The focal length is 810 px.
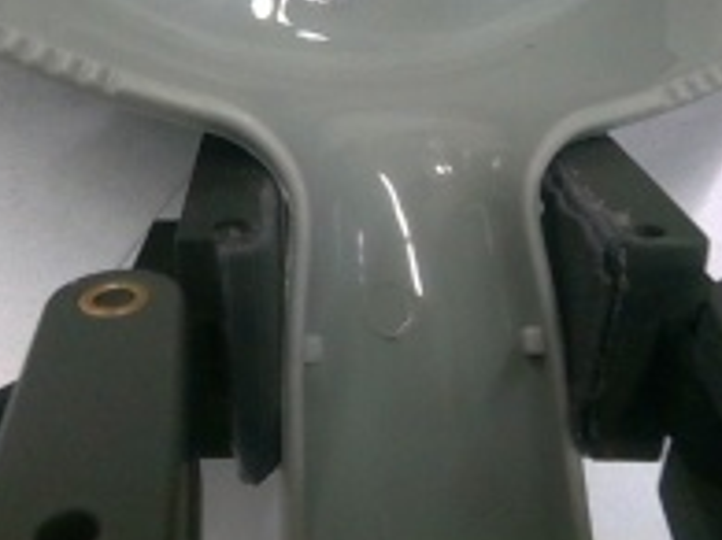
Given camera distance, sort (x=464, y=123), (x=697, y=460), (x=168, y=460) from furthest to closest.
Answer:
(x=464, y=123)
(x=697, y=460)
(x=168, y=460)

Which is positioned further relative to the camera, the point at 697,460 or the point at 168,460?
the point at 697,460

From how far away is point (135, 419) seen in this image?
2.38 inches

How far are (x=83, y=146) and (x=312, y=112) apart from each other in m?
0.034

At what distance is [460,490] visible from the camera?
0.079 metres

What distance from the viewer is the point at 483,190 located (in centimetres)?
9.3

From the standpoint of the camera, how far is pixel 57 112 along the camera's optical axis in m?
0.110

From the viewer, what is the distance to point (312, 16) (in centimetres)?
11.0

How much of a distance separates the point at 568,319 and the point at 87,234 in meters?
0.064

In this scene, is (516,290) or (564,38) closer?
(516,290)

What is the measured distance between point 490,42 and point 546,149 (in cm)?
2.8

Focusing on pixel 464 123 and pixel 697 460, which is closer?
pixel 697 460

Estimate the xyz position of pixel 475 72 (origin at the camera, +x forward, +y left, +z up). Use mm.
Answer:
(110, -16, 27)

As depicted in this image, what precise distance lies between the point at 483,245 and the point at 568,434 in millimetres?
22

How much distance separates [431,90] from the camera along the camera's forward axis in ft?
0.348

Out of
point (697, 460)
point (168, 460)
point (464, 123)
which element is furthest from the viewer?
point (464, 123)

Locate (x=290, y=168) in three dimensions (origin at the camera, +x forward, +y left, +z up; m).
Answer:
(0.089, 0.008, 0.011)

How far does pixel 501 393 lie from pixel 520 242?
0.017 metres

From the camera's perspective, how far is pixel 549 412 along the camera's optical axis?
0.083 meters

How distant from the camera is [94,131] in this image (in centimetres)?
11.0

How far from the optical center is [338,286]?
0.087 metres

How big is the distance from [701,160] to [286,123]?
0.239 ft

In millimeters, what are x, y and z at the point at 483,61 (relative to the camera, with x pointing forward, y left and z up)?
(111, -17, 29)
